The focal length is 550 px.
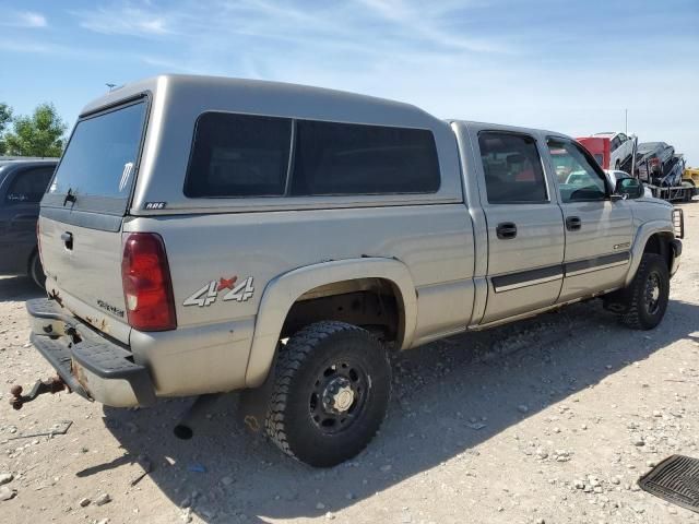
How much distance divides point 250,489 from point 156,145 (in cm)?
178

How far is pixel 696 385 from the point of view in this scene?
13.4 feet

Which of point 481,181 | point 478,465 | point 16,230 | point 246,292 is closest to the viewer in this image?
point 246,292

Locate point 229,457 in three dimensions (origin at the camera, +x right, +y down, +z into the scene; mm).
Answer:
(-687, 1127, 3143)

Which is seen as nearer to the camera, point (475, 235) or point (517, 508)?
point (517, 508)

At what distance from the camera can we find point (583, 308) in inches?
243

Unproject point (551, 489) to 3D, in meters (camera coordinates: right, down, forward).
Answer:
(1.03, 1.16, 2.80)

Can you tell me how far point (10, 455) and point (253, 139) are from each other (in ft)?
7.60

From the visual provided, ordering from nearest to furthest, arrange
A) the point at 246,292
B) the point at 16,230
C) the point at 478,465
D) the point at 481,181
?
the point at 246,292, the point at 478,465, the point at 481,181, the point at 16,230

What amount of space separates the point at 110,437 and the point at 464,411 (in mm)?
2277

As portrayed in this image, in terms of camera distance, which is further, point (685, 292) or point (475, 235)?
point (685, 292)

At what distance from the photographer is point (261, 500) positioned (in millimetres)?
2742

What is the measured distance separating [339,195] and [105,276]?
49.4 inches

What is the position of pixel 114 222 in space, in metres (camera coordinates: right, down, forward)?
(-1.07, -0.18, 2.48)

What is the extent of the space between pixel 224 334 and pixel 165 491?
969 mm

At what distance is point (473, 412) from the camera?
12.1 ft

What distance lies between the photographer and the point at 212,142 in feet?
8.52

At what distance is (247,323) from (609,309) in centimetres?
412

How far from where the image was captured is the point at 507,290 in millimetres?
3842

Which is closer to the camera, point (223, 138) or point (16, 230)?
point (223, 138)

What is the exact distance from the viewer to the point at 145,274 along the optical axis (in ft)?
7.63

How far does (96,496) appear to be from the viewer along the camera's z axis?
2.77 metres

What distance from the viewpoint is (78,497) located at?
2777mm
